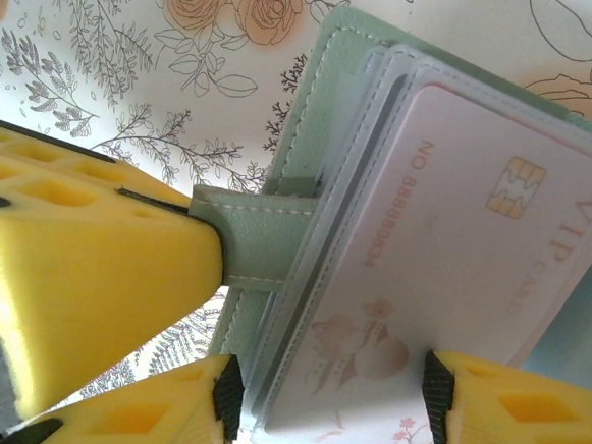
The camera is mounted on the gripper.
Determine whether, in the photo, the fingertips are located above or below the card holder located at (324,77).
below
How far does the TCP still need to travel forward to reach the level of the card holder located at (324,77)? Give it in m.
0.014 m
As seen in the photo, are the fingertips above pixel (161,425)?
yes
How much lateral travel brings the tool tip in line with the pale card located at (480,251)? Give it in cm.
2.9 cm to the right
